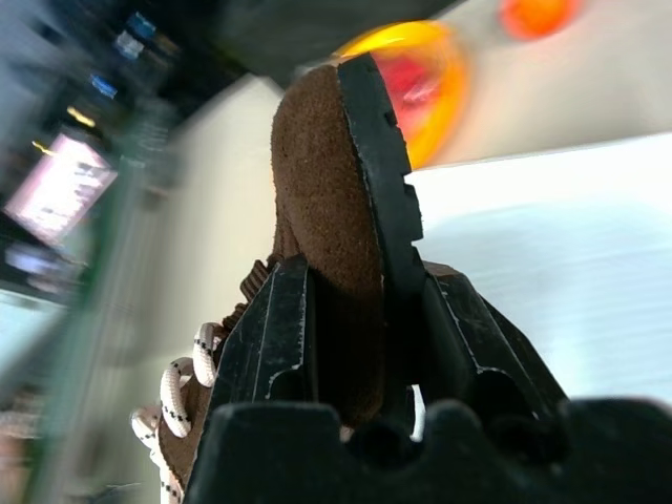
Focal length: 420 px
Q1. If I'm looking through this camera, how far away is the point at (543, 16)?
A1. 27.8 centimeters

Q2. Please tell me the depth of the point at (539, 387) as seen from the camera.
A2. 6.2 centimeters

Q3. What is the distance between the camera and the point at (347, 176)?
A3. 8.1 centimeters

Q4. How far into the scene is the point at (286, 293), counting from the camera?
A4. 7.8 centimeters

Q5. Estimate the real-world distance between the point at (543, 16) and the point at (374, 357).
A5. 29.9 centimeters

